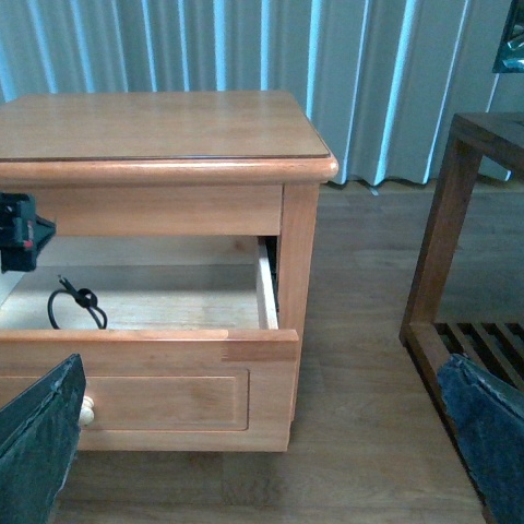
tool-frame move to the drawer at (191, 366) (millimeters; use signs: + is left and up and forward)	[+32, -178, +191]
